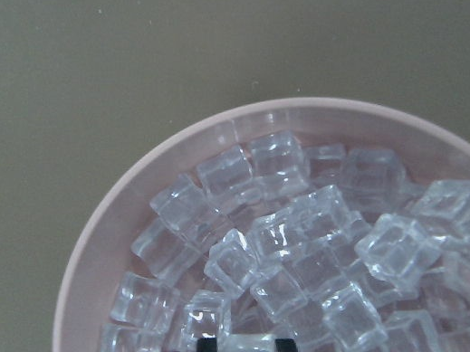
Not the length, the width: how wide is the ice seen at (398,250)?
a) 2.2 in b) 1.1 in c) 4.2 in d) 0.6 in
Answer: b)
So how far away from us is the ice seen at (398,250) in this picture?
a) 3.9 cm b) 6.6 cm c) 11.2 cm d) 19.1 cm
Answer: d)
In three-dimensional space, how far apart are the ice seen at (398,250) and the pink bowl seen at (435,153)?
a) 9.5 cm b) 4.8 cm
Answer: b)
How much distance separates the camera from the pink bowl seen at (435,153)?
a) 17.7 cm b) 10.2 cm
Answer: a)
